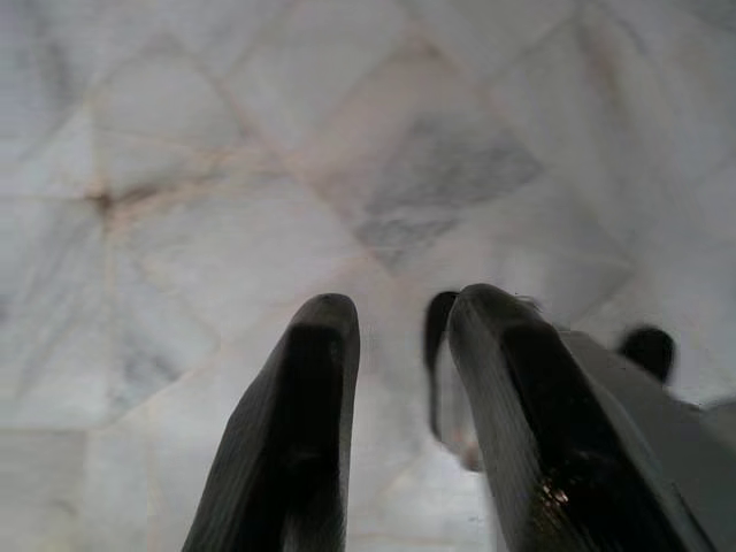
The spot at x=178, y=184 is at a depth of 66.4 cm.
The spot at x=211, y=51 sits 67.0 cm from the camera.
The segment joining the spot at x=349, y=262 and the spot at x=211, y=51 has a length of 36.5 cm.
